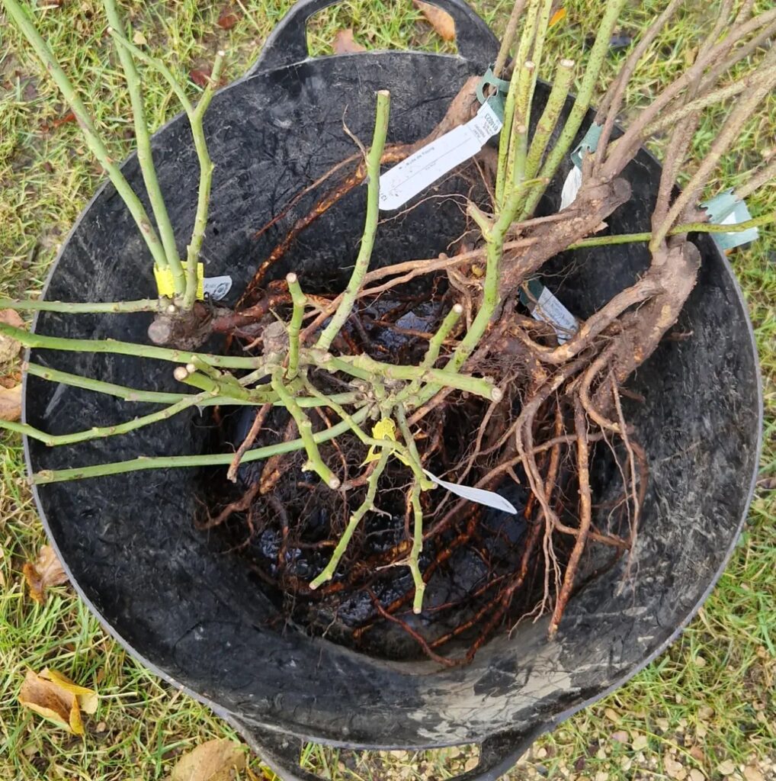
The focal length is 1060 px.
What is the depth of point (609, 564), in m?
0.776
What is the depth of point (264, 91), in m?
0.754
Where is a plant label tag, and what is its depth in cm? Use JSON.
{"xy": [437, 159], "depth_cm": 72.2}
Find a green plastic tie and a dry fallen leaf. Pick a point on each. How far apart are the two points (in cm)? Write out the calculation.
Green plastic tie: at (723, 213), depth ~ 67.3 cm
Dry fallen leaf: at (57, 699), depth ~ 90.6 cm
Gap in the image plane ~ 62.0 cm
Depth gap = 90.6 - 67.3 = 23.3 cm
Distance = sqrt(gap in the image plane**2 + depth gap**2) = sqrt(62.0**2 + 23.3**2) = 66.2 cm
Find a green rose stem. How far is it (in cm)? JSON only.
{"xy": [189, 458], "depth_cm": 63.9}
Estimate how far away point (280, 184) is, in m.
0.815
